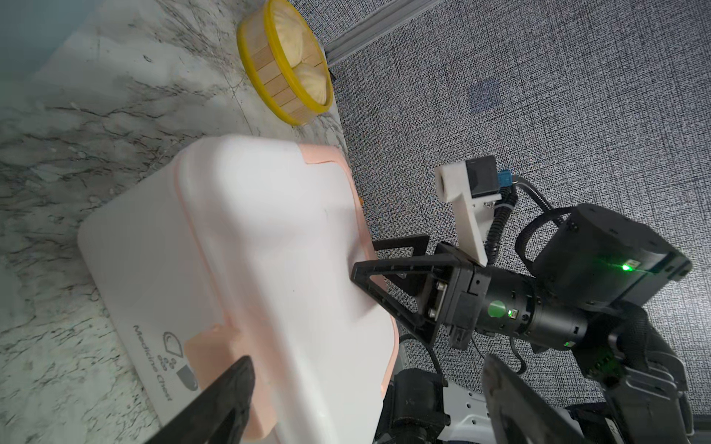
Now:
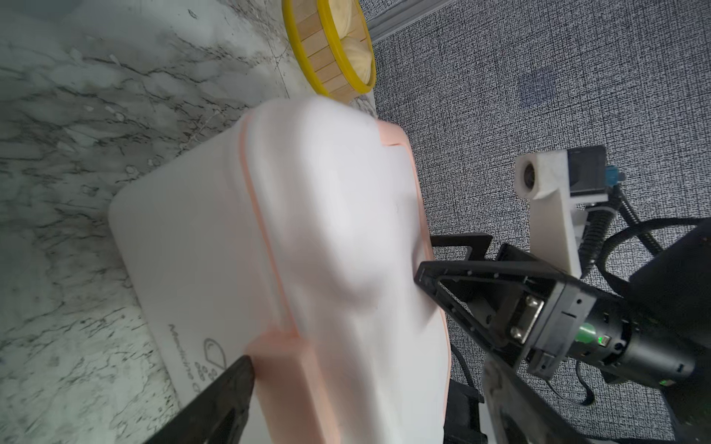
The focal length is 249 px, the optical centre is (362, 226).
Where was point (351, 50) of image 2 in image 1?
[305, 75]
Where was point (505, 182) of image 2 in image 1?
hidden
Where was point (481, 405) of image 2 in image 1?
[445, 389]
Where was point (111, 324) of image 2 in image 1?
[79, 333]
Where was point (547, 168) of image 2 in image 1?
[451, 177]
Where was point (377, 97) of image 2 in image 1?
[343, 112]
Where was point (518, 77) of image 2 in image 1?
[467, 88]
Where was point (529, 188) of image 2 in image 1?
[443, 193]
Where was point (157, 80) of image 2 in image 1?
[116, 119]
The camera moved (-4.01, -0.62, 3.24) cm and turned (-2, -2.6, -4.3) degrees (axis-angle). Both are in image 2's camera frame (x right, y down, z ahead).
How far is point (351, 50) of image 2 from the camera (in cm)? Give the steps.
Match in image 1: (305, 75)
Lens distortion: small, but non-square pixels can throw off triangulation
Depth ~ 36.0 cm
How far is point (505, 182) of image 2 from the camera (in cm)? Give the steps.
Match in image 1: hidden, so can't triangulate
Depth ~ 57.4 cm
